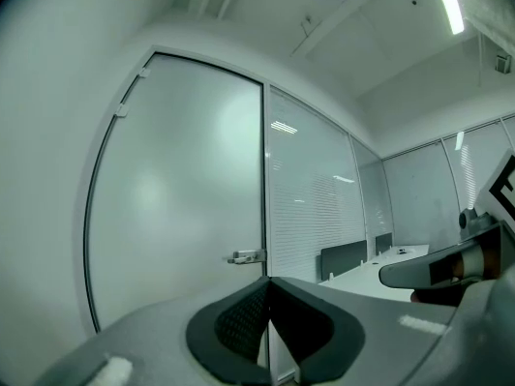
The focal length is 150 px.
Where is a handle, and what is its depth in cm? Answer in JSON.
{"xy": [246, 256], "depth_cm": 69.3}
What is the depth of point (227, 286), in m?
0.620
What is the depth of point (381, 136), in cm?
213.5
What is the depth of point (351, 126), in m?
1.692
